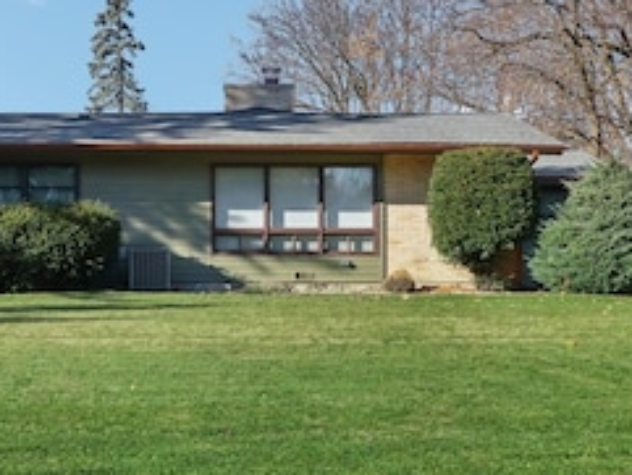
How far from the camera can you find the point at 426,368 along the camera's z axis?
8801 millimetres

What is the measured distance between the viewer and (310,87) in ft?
131

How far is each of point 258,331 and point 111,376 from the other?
11.9ft

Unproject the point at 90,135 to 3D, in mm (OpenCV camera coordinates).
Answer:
(-3918, -1781, 20383)

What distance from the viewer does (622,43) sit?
25.9 metres

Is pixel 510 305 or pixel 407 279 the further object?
pixel 407 279

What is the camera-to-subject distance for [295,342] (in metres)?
10.6

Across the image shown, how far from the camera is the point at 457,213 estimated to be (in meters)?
19.2

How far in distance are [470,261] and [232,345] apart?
10.0m

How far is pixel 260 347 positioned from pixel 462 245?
9.59 metres

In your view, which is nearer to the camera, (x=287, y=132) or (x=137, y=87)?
(x=287, y=132)

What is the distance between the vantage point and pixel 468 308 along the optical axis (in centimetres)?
1504

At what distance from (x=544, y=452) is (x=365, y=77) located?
33.5m

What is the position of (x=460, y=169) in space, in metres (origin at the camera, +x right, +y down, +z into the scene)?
(2.26, -1.09, 19.30)

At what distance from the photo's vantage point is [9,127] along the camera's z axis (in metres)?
21.2

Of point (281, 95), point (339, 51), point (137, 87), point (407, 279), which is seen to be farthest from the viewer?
point (137, 87)

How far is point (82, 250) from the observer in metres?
18.3

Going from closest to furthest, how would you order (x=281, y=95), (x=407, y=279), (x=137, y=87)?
(x=407, y=279) → (x=281, y=95) → (x=137, y=87)

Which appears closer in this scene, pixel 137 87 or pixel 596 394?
pixel 596 394

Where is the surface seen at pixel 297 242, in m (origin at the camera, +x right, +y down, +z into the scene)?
(-0.33, 0.09, 20.36)

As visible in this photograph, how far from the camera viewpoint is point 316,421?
6.64m

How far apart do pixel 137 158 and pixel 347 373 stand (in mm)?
12333

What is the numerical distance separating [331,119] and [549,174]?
4.10m
